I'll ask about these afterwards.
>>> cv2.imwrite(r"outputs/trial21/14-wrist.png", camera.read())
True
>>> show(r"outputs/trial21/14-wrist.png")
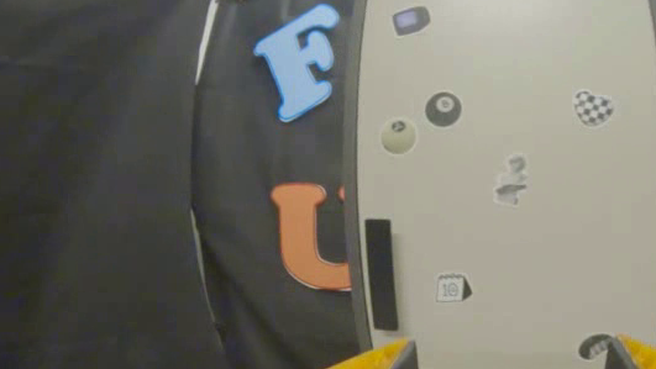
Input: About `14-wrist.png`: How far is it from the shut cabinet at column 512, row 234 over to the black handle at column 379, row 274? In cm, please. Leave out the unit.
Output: 16.1
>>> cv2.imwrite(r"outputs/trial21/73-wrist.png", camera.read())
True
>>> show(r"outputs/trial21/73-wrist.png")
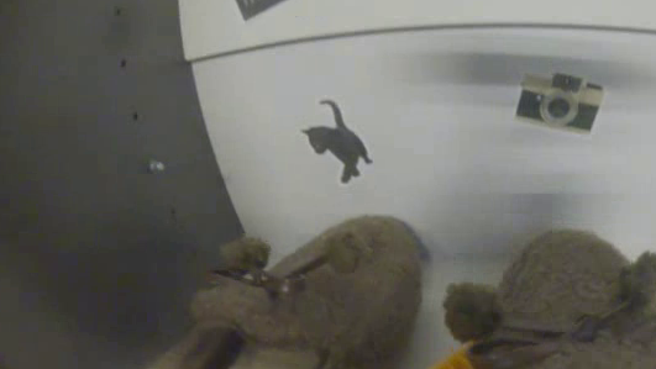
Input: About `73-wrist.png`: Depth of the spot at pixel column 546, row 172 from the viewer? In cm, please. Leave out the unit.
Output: 20.5
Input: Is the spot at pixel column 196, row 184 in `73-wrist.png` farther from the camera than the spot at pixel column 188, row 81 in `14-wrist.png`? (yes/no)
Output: no
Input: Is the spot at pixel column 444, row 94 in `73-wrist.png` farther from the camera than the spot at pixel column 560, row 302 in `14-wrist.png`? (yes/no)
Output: no
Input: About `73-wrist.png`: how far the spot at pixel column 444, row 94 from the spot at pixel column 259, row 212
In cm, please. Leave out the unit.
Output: 15.3
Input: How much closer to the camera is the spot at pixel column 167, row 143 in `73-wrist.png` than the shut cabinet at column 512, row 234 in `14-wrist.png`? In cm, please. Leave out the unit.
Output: 18.0
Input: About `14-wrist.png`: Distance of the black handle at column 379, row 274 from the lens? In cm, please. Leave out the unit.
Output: 45.7
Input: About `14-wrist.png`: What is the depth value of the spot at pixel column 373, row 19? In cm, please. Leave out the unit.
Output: 49.0
